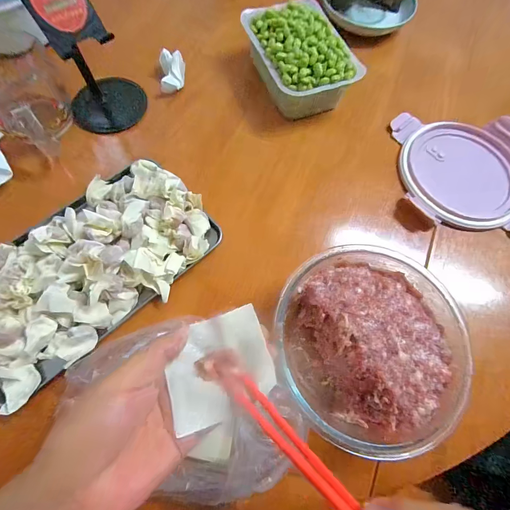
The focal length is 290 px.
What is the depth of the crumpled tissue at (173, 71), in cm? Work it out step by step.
Edge pixels: (166, 48), (166, 93)
Actual size ≈ 6.3 cm
Size in pixels = 93 - 48 = 45 px
Distance from the camera = focal length · actual size / size in pixels = 290 · 6.3 / 45 = 40.6 cm
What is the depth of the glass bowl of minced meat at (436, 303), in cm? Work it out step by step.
Edge pixels: (372, 245), (372, 460)
Actual size ≈ 19.9 cm
Size in pixels = 460 - 245 = 215 px
Distance from the camera = focal length · actual size / size in pixels = 290 · 19.9 / 215 = 26.8 cm
